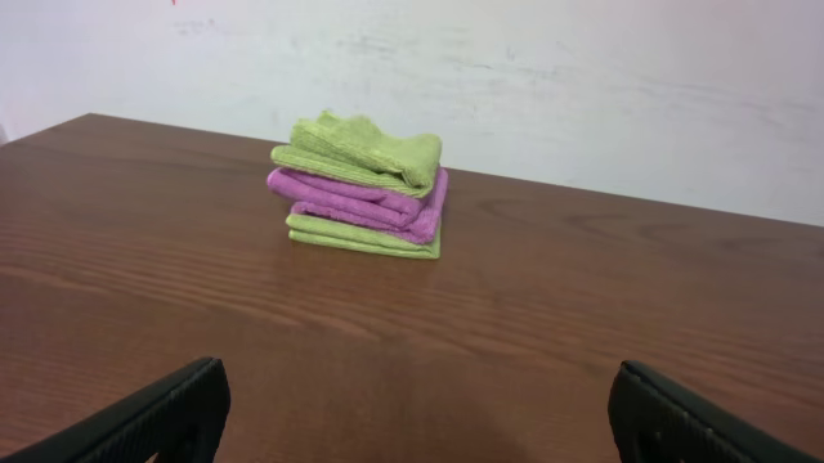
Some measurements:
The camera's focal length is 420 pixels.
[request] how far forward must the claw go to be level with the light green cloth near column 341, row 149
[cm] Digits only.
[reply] 31.1
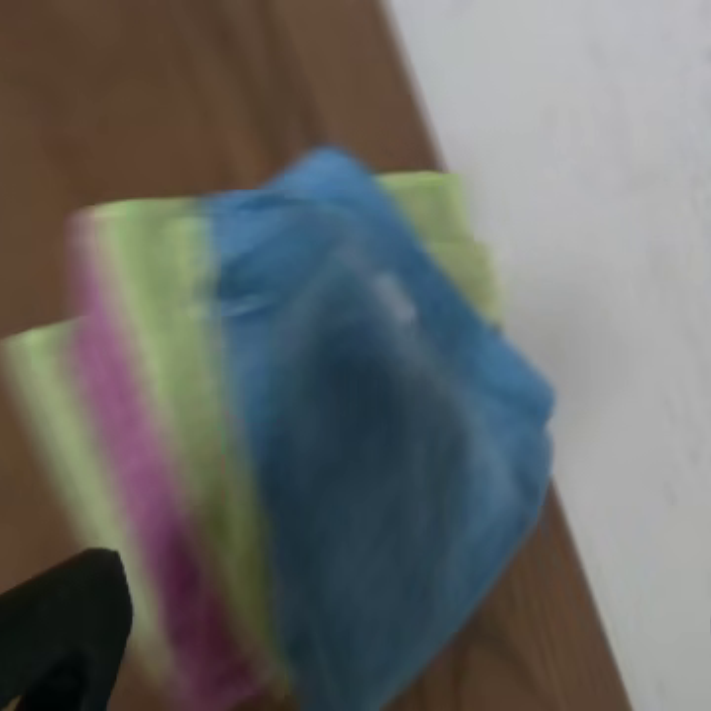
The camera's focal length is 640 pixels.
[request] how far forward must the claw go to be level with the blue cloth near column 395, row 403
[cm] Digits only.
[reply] 11.5
